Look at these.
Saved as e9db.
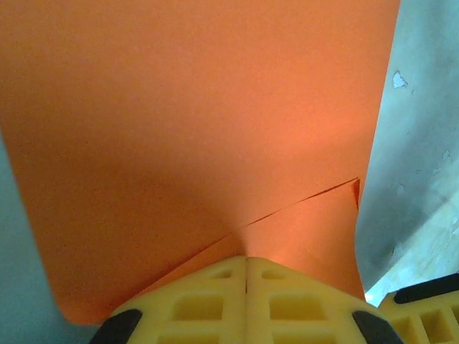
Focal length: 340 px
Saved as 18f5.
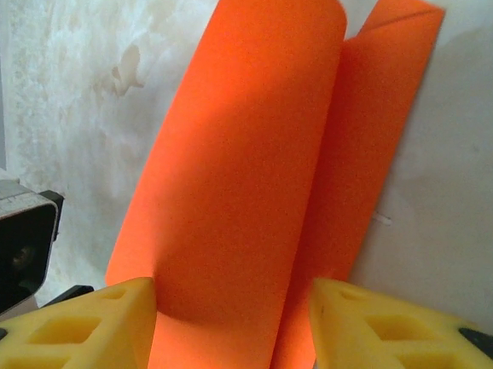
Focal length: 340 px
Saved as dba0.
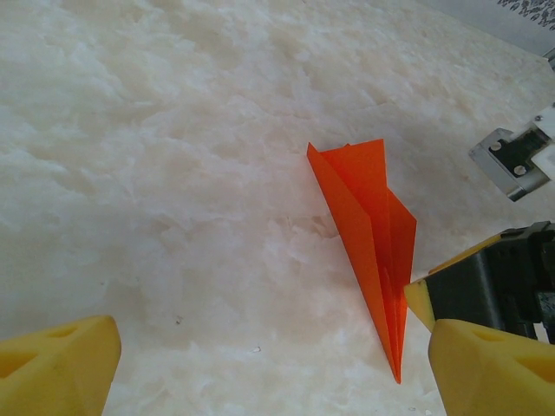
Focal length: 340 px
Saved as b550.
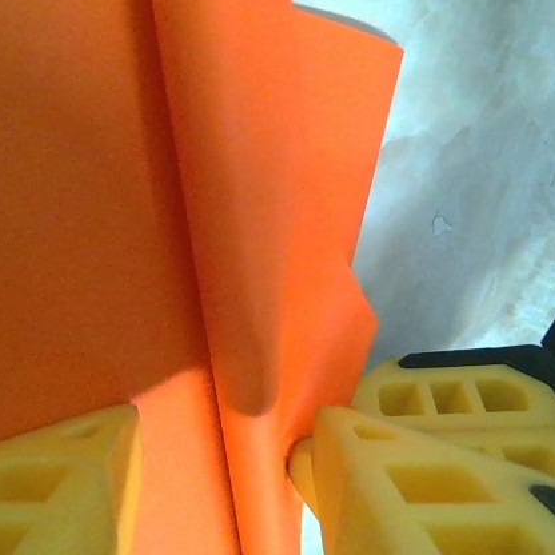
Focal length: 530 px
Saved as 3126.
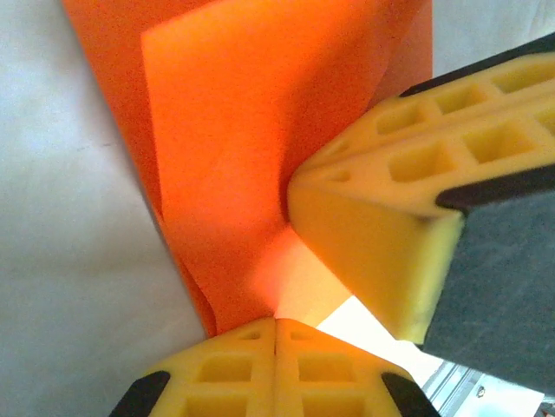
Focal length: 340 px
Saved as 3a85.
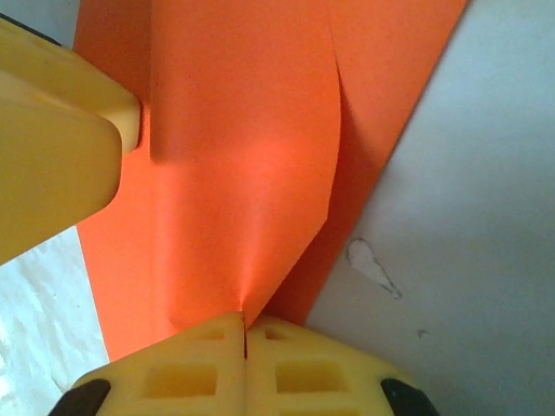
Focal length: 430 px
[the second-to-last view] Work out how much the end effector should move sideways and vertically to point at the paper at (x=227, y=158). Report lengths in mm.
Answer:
10 left, then 52 up
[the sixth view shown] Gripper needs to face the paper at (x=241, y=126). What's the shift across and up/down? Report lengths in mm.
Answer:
1 left, then 44 up
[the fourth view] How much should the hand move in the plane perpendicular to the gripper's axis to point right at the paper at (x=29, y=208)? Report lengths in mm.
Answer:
26 left, then 45 up
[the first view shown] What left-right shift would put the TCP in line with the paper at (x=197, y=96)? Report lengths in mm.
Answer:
10 left
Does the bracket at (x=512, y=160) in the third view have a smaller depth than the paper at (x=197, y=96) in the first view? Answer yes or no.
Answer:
no
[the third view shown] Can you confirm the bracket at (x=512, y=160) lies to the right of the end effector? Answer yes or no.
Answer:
yes
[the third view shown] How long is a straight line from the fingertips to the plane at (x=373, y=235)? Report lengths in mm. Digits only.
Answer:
212
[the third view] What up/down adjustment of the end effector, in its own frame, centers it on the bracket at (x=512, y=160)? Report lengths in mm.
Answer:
14 up
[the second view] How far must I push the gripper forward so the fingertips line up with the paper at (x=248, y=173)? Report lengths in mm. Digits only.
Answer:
6
